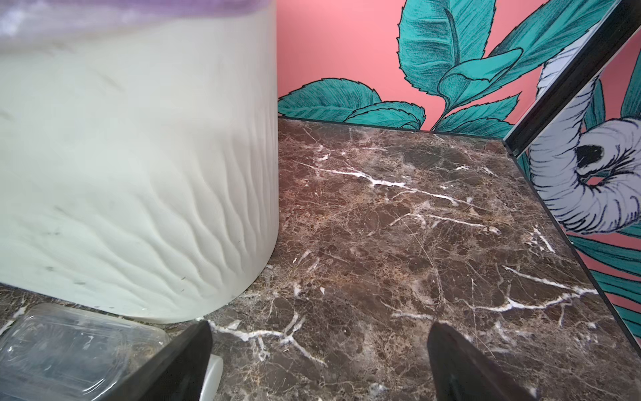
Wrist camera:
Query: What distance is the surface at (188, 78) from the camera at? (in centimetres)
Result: Approx. 8.5 cm.
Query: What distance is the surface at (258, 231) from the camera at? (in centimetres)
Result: Approx. 21.0 cm.
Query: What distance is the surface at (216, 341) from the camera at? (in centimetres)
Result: Approx. 23.2 cm.
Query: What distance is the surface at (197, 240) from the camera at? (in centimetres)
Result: Approx. 14.6 cm.
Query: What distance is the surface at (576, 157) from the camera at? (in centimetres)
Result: Approx. 39.7 cm.
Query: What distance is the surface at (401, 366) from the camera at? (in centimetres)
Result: Approx. 23.1 cm.
